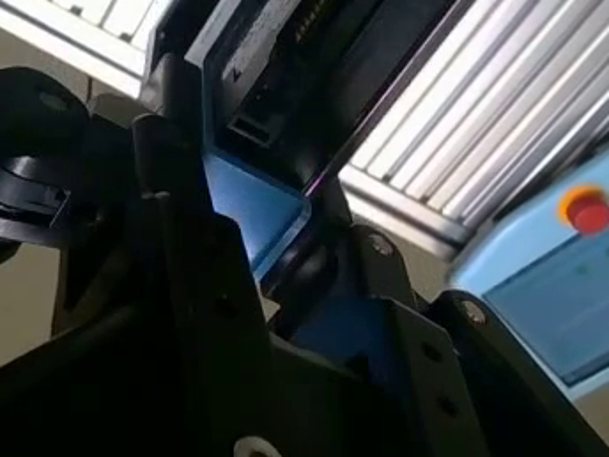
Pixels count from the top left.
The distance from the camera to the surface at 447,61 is 52.4 centimetres.
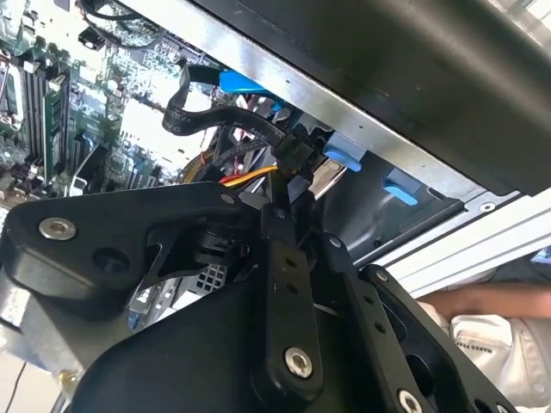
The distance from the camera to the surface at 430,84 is 9.9 centimetres.
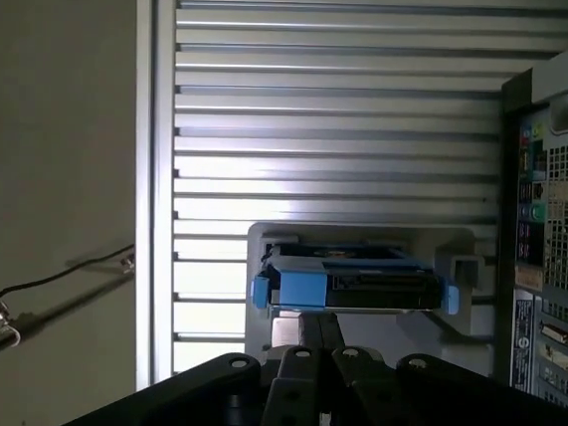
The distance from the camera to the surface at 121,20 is 115.0 centimetres.
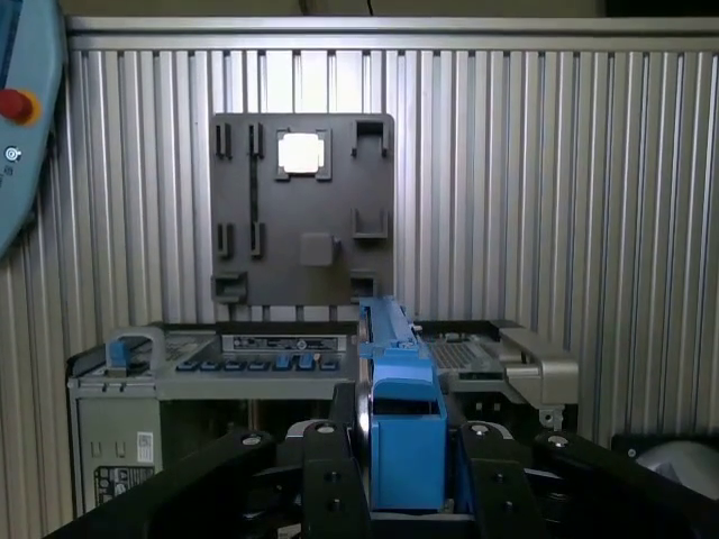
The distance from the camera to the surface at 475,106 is 49.6 centimetres.
